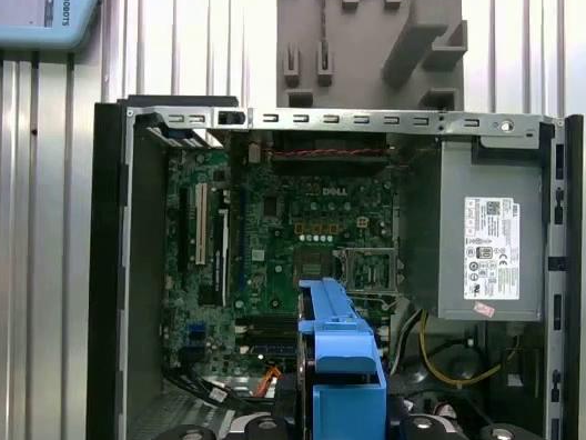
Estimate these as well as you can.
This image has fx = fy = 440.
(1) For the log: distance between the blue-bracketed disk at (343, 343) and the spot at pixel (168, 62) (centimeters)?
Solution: 46.0 cm
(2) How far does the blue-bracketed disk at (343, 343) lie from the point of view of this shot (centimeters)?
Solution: 12.9 cm
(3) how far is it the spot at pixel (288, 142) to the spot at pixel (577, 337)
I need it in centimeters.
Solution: 25.8 cm
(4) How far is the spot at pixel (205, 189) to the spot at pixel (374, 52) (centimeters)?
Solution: 24.1 cm
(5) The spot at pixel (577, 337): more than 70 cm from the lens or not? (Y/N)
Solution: N
